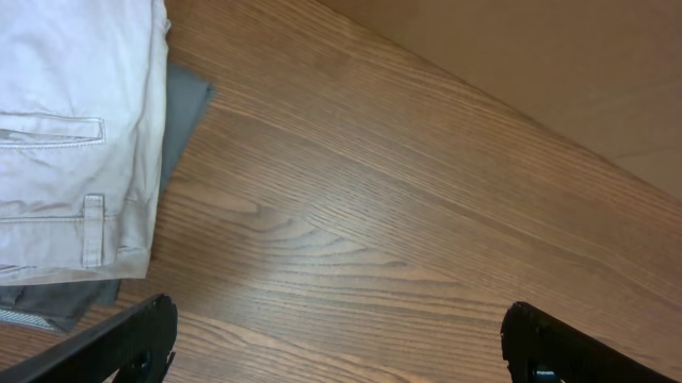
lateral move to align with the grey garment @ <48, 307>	Left: 23.8 cm.
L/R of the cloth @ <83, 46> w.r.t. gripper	Left.
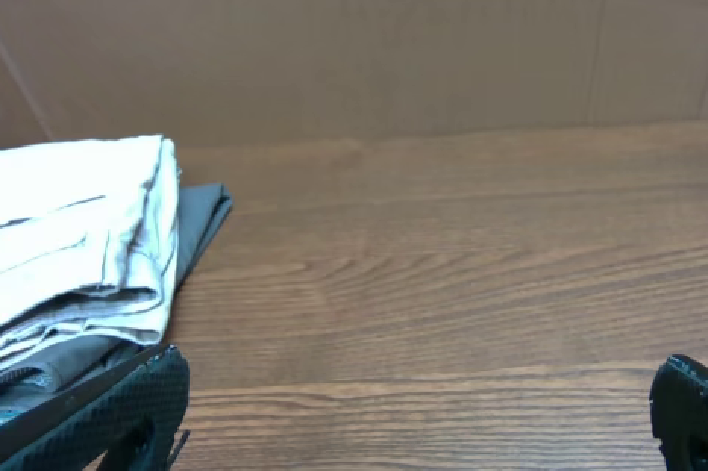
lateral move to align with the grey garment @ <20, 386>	Left: 21.8 cm.
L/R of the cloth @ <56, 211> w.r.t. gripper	Left.
